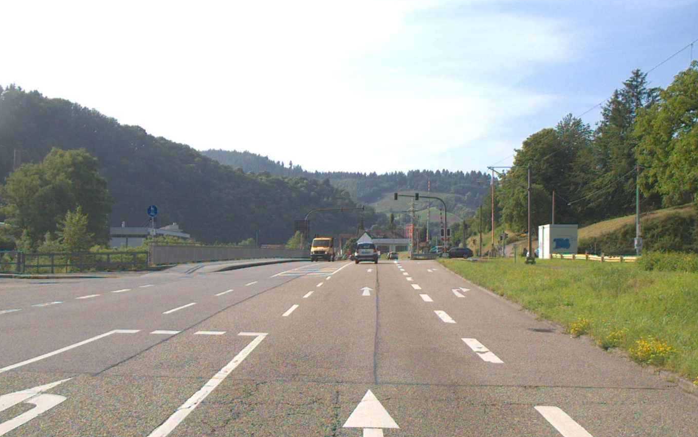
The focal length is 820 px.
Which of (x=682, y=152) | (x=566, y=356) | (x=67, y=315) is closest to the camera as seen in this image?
(x=566, y=356)

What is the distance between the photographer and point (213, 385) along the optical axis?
8399 mm

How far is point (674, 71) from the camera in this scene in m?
49.3

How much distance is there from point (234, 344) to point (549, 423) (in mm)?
5703

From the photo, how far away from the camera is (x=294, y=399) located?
7.73 meters

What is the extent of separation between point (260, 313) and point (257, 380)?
26.0ft

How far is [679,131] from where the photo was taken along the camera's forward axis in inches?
1782

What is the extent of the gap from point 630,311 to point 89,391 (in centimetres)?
1018

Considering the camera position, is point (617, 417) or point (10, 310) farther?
point (10, 310)

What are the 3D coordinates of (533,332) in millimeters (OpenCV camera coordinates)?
(3257, 1908, 14391)

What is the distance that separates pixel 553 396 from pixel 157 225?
36511 millimetres

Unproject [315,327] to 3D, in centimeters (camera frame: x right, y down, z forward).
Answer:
(-58, 180, 1427)

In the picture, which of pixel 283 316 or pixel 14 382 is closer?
pixel 14 382

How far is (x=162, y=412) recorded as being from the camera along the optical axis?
7.00 meters

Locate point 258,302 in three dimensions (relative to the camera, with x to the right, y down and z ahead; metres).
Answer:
(-2.15, 1.89, 19.46)

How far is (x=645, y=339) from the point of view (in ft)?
36.6

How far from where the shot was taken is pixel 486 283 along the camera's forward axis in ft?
92.5

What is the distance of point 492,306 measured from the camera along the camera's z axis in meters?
19.8

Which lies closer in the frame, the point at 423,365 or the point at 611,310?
the point at 423,365

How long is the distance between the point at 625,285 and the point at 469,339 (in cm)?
790

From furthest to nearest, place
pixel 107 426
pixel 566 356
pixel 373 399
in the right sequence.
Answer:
pixel 566 356 → pixel 373 399 → pixel 107 426

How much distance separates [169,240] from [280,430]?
128 feet

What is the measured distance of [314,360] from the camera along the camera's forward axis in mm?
10347
